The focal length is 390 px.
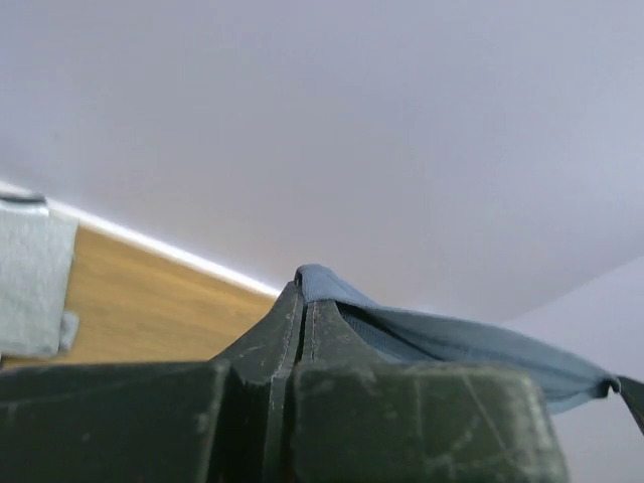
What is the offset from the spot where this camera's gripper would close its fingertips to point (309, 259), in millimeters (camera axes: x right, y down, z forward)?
(-23, 6, 602)

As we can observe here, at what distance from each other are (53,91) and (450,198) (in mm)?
578

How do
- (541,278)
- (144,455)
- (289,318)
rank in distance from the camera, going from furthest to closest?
(541,278), (289,318), (144,455)

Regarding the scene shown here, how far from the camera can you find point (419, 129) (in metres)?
0.543

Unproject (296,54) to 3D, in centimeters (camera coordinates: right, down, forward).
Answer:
(-3.3, -22.6, 46.0)

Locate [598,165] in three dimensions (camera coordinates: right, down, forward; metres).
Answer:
(0.419, -0.125, 0.597)

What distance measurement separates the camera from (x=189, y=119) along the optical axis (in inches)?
20.53

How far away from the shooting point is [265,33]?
44.1 cm

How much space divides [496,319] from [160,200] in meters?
0.790

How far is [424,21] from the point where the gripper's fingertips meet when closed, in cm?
40.5

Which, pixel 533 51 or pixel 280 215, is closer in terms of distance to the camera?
pixel 533 51

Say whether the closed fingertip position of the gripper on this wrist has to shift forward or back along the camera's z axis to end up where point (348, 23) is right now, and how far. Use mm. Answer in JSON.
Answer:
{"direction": "forward", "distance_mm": 284}

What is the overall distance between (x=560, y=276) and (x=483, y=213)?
0.953 feet

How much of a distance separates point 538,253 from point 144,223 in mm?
729

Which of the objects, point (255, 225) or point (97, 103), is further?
point (255, 225)

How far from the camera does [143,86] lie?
485 millimetres

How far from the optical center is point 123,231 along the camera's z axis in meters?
0.668

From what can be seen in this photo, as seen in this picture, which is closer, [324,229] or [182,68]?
[182,68]

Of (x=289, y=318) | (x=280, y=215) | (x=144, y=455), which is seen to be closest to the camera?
(x=144, y=455)

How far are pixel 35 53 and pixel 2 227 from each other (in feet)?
0.737

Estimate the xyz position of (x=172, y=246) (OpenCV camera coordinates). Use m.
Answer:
(-0.274, -0.002, 0.708)

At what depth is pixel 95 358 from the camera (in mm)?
539

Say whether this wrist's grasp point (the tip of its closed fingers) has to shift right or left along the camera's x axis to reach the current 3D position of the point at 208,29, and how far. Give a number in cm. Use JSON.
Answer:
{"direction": "left", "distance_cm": 12.4}

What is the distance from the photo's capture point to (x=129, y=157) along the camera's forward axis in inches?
22.19

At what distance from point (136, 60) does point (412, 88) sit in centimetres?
33.5

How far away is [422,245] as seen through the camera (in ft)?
2.395

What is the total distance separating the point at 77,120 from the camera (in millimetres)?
517
